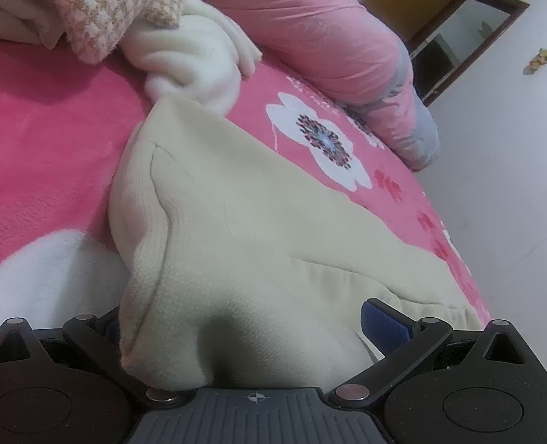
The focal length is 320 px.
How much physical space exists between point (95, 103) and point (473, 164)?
1.856 metres

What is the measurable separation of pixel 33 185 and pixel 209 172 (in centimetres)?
10.6

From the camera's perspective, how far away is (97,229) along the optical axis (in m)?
0.140

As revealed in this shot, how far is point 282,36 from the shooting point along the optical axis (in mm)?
561

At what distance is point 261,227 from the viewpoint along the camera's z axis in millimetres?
197

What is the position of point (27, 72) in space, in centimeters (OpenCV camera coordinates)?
(-18.1, -11.3, 16.6)

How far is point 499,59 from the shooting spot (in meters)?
1.521

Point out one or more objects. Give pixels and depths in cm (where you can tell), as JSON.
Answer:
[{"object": "white wall", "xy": [535, 200]}, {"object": "cream fleece garment", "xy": [257, 217], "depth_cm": 20.1}, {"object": "pink flowered bed sheet", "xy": [0, 149], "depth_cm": 12.2}]

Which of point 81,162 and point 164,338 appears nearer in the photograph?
point 164,338

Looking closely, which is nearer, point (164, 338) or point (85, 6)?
point (164, 338)

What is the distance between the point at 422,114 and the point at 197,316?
115.7cm

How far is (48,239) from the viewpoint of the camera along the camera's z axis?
0.118 meters

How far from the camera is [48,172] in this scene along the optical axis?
13.9cm

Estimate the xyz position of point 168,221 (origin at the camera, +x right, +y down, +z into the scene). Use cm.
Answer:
(-3.0, 0.0, 8.8)

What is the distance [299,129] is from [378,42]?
1.339 ft

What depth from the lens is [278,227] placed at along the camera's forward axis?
0.209 metres

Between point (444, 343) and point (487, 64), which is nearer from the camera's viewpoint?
point (444, 343)

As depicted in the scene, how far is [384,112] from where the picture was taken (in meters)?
0.893
